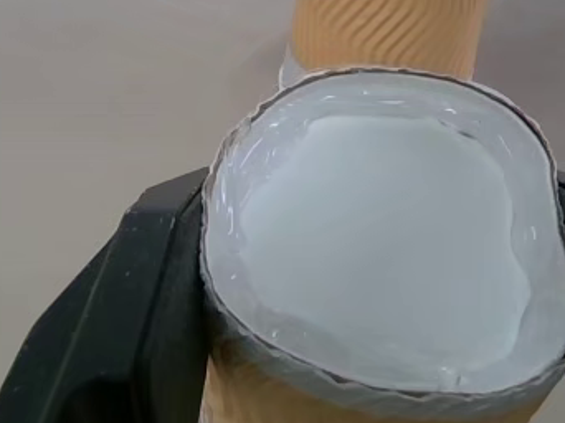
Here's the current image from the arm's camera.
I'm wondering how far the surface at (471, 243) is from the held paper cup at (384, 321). 1.7 centimeters
